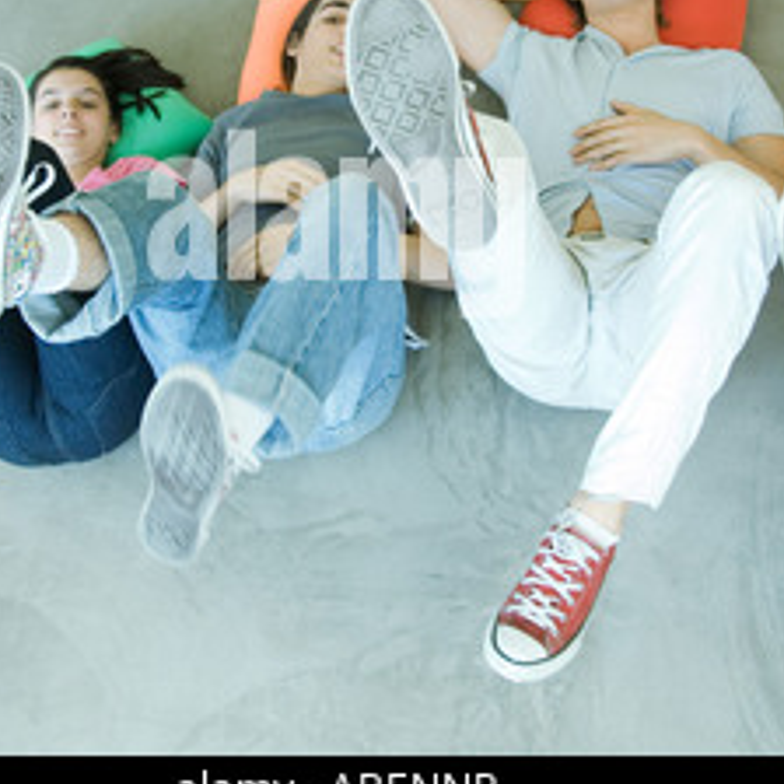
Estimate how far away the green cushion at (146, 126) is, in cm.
235.4
